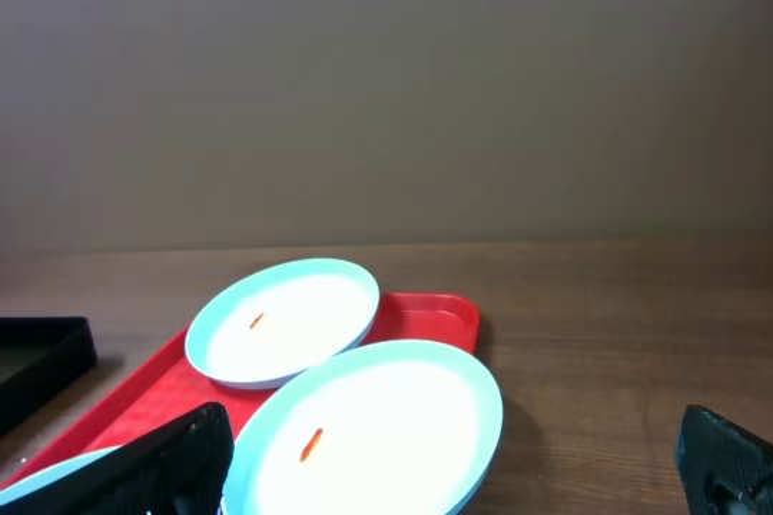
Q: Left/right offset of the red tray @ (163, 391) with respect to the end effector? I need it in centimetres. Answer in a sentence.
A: The arm's lateral step to align the jaws with the red tray @ (163, 391) is 25.6 centimetres left.
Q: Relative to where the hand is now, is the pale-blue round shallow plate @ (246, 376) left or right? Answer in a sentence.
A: With respect to the fingers, the pale-blue round shallow plate @ (246, 376) is located on the left.
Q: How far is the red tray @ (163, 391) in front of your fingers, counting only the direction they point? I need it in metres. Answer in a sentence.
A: For the fingertips to be even with the red tray @ (163, 391), the arm must advance 0.244 metres.
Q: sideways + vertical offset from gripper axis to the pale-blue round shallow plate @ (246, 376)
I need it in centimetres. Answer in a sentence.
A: In gripper coordinates, pointing the fingers straight at the pale-blue round shallow plate @ (246, 376) calls for a shift of 17.9 centimetres left and 18.8 centimetres down.
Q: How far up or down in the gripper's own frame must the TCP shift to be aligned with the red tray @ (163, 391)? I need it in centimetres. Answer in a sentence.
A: The up/down move of the end effector in its own frame that lines it up with the red tray @ (163, 391) is 20.5 centimetres down.
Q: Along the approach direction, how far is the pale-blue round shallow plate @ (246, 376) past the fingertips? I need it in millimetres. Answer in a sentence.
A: The fingertips would draw level with the pale-blue round shallow plate @ (246, 376) after a forward move of 244 millimetres.
